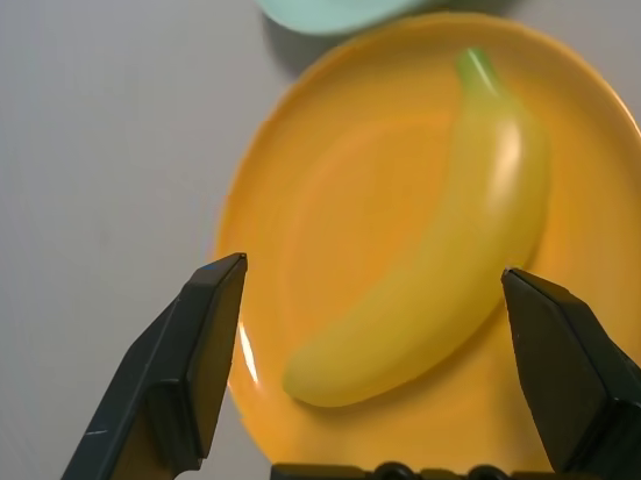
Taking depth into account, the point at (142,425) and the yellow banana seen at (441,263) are 0.113 m apart.
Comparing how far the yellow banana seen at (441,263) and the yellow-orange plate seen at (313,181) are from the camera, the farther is the yellow-orange plate.
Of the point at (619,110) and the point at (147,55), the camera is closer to the point at (619,110).
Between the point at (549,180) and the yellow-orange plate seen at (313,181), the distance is 0.103 m.
